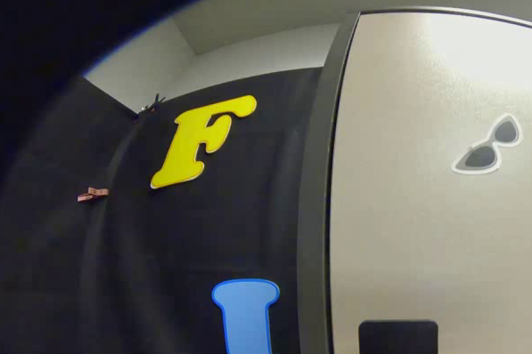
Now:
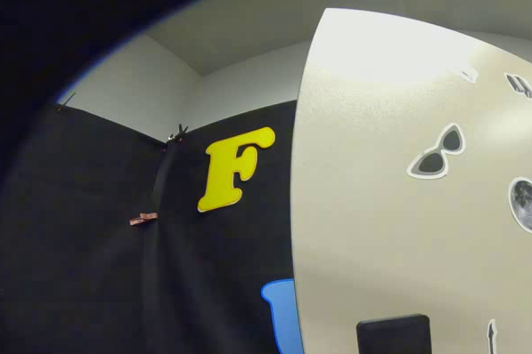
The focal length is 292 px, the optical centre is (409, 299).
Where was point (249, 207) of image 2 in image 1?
[208, 186]
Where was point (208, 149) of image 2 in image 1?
[179, 118]
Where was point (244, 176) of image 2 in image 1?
[210, 148]
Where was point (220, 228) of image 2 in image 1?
[175, 209]
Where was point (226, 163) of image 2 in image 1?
[194, 133]
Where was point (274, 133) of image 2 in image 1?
[255, 102]
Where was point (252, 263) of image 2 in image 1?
[206, 255]
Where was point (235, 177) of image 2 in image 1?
[200, 149]
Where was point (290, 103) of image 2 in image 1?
[284, 74]
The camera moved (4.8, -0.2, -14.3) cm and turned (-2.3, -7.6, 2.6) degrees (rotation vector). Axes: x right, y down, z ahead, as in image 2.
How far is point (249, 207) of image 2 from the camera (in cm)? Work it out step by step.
Match in image 1: (208, 186)
Lens distortion: too large to triangulate
Depth: about 69.9 cm
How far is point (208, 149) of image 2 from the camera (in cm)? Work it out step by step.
Match in image 1: (179, 118)
Lens distortion: too large to triangulate
Depth: about 67.1 cm
